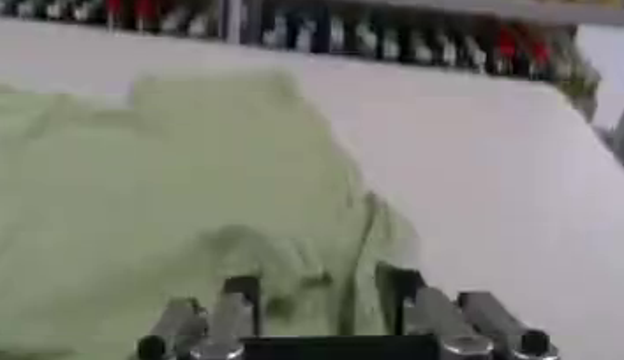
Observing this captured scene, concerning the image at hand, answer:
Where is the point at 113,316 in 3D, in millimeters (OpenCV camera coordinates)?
(-107, 74, 317)

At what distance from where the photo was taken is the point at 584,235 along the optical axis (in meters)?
0.442

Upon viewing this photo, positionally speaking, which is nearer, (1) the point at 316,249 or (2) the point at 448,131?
(1) the point at 316,249

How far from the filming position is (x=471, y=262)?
1.313 feet

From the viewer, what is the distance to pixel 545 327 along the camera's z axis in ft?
1.157

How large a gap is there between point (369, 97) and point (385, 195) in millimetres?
189

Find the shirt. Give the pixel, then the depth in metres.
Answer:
(4, 200), 0.398 metres

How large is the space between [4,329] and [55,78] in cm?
34.7

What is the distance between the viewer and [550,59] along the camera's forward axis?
4.747ft

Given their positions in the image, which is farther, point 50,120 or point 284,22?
point 284,22

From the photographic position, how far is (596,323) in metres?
0.360

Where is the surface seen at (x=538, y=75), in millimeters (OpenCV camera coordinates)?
(558, -258, 1430)

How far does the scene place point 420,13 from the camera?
1.591 meters

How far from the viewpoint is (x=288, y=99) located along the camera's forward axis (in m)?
0.579

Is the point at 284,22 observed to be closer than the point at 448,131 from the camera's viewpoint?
No

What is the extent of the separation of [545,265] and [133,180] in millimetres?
302

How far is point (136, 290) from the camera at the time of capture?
0.335 meters

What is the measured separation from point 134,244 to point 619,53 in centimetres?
196.3
